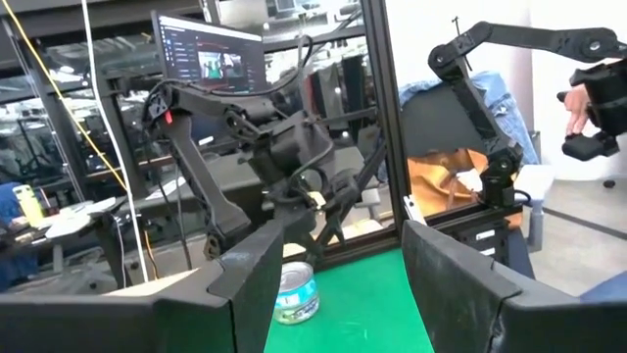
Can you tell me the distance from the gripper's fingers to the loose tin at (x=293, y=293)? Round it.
16 in
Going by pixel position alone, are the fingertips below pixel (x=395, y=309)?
no
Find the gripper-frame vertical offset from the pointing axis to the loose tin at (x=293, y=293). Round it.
11 in down
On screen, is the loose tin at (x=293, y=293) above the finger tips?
no
